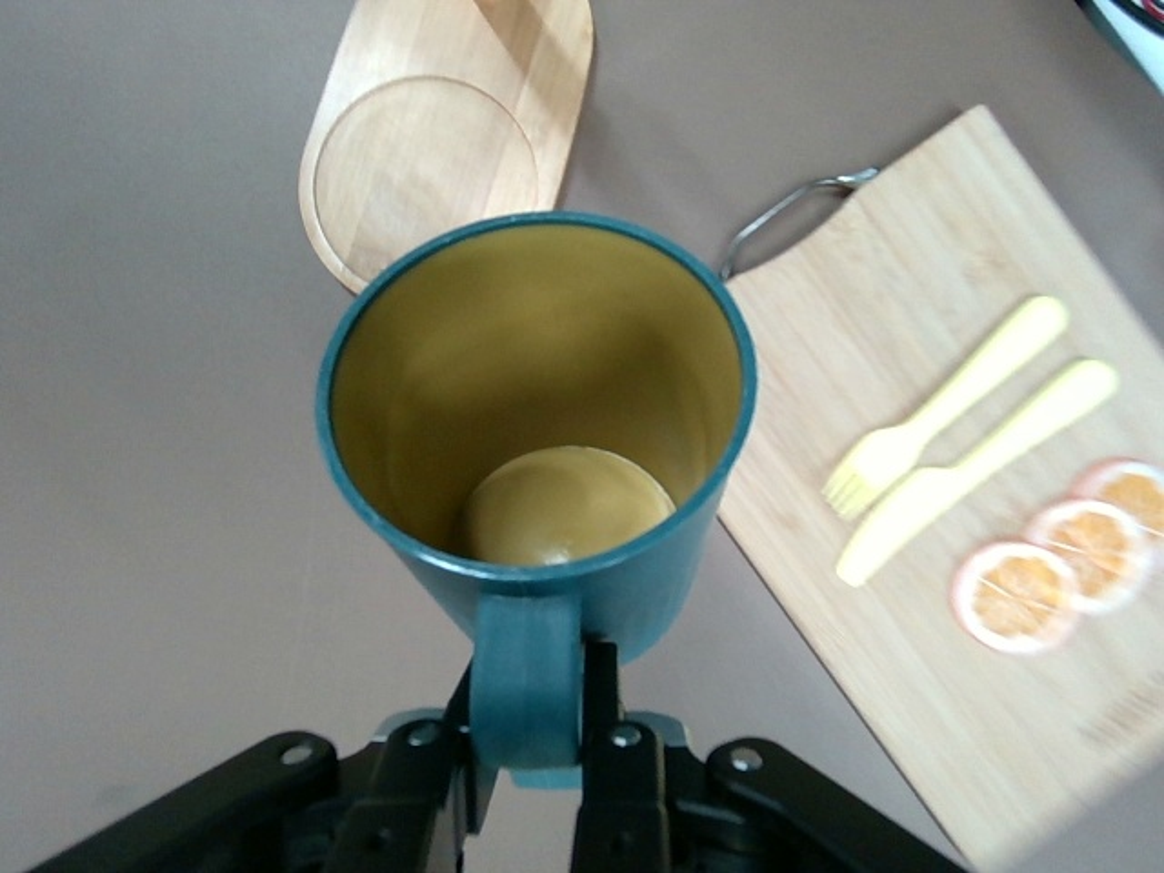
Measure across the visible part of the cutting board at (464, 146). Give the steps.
Physical size ≈ 14.1 cm
Opposite edges: (306, 146), (570, 146)
Apparent size = 570 - 306 = 264 px
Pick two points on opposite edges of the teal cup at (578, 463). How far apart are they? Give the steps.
Physical size ≈ 7.2 cm
Opposite edges: (401, 556), (754, 372)
Apparent size = sqrt((754 - 401)^2 + (556 - 372)^2) = 398 px
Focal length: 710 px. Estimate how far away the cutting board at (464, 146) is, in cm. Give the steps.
Depth = focal length * physical size / apparent size = 710 * 14.1 / 264 = 37.9 cm
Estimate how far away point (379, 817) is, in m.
0.090
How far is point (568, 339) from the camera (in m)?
0.181
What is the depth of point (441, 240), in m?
0.153
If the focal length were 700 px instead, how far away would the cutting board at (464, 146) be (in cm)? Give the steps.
Depth = focal length * physical size / apparent size = 700 * 14.1 / 264 = 37.4 cm
